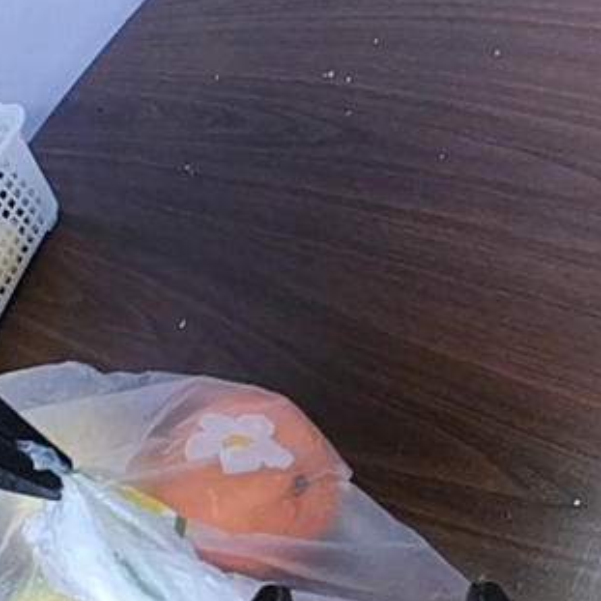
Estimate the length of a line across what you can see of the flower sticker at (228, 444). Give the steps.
Real size ≈ 3.5 cm
Opposite edges: (186, 444), (279, 444)
Size in pixels = 279 - 186 = 93 px
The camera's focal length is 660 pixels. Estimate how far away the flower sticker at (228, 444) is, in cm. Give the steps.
Distance = focal length × real size / size in pixels = 660 × 3.5 / 93 = 24.8 cm
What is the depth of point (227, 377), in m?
0.404
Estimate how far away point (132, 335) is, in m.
0.452
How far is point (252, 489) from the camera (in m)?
0.231
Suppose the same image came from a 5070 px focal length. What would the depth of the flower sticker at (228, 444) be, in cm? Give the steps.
Distance = focal length × real size / size in pixels = 5070 × 3.5 / 93 = 190.8 cm
